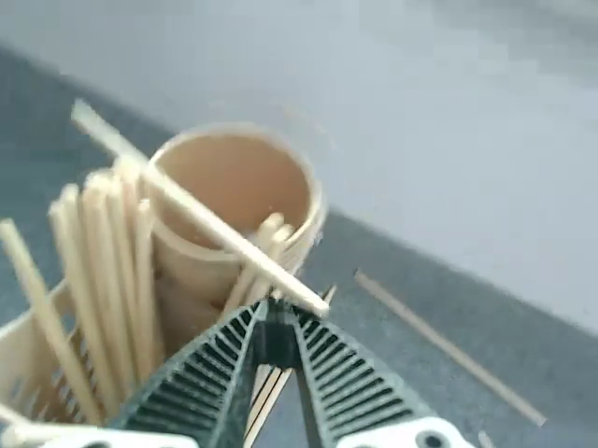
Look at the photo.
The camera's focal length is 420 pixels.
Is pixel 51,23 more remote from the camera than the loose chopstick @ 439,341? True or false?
true
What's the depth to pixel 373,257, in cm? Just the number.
42.5
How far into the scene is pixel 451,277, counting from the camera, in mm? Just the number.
432
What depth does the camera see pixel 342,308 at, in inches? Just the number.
14.8
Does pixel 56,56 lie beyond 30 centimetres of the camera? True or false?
true
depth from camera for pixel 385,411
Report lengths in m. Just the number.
0.084
